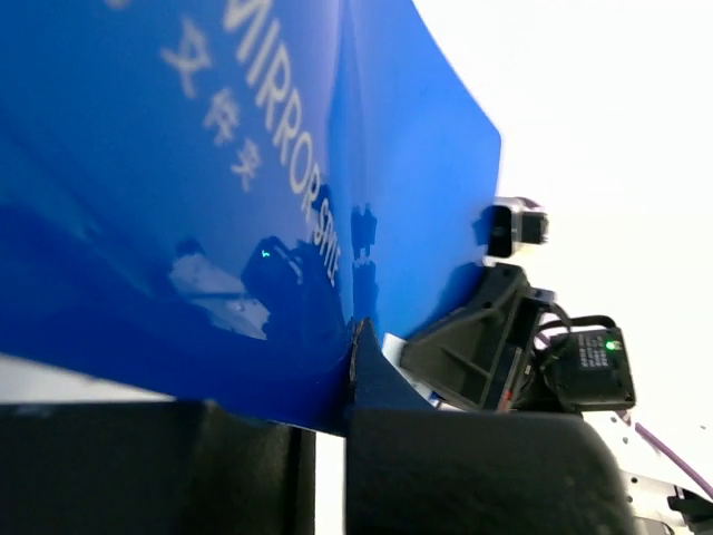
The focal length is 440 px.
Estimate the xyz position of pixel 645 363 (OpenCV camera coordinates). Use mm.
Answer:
(491, 158, 728)

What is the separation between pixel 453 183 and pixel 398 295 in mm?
85

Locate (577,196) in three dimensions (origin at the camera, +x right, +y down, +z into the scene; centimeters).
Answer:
(36.1, -11.9, 70.2)

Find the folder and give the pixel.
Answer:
(223,167)

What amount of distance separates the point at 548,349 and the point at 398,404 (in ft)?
0.971

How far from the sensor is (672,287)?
67.9cm

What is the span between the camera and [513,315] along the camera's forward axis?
0.956ft

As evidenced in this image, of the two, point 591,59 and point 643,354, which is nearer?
point 591,59

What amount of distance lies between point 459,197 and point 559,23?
54.8cm

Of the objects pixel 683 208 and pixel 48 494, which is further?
pixel 683 208

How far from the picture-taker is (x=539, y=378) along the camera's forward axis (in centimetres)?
34.8

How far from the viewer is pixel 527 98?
69.3 centimetres

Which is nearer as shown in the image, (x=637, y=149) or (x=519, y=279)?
(x=519, y=279)

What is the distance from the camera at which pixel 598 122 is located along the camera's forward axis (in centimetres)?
65.9

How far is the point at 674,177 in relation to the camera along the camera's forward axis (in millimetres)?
636

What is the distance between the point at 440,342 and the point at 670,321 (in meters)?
0.636

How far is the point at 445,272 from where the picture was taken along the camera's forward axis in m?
0.268

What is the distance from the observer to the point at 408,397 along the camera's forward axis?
80 millimetres
